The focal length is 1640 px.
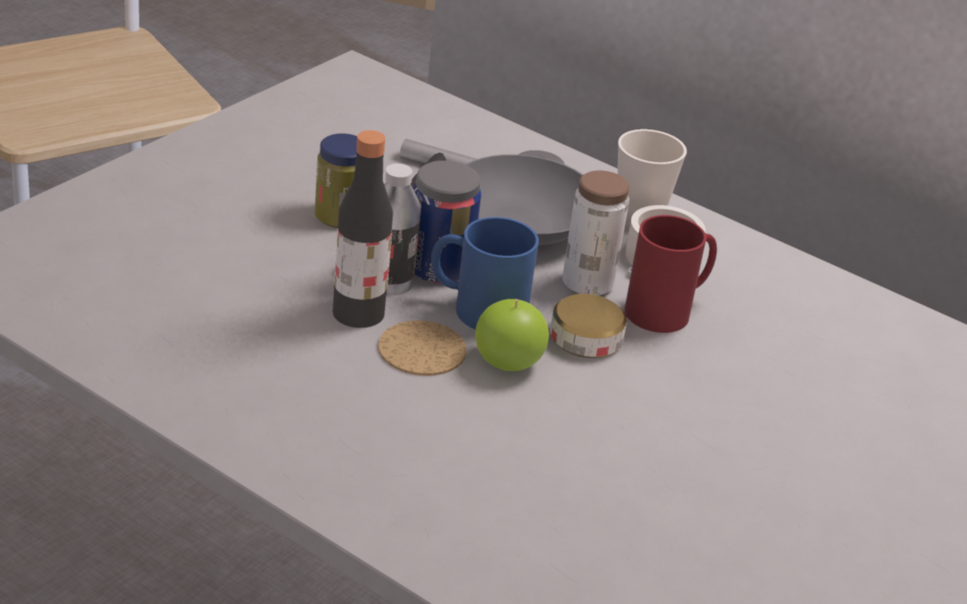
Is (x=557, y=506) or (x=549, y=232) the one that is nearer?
(x=557, y=506)

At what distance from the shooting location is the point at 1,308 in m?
1.816

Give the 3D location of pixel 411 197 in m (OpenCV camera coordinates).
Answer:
(-0.082, -0.119, 1.859)

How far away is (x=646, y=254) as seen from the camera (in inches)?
73.34

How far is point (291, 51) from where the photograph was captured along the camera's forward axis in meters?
4.419

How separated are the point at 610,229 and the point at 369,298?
292mm

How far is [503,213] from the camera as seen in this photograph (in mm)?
2082

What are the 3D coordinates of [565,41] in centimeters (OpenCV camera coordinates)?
(12.3, -39.1, 245.1)

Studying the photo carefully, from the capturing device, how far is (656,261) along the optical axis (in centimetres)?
185.6

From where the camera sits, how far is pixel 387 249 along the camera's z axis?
1.815 m

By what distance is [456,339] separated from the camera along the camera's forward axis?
184.9 cm

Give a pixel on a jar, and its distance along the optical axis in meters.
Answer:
[596, 232], 1.897 meters

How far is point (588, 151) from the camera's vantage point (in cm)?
251.2

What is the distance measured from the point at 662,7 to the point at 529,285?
64.2 cm

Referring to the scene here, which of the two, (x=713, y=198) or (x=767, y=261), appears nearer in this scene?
(x=767, y=261)

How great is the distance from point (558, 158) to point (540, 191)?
0.289ft

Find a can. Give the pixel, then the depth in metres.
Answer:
(588, 325), 1.843 metres

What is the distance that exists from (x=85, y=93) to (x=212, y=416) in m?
1.634

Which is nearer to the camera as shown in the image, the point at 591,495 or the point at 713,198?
the point at 591,495
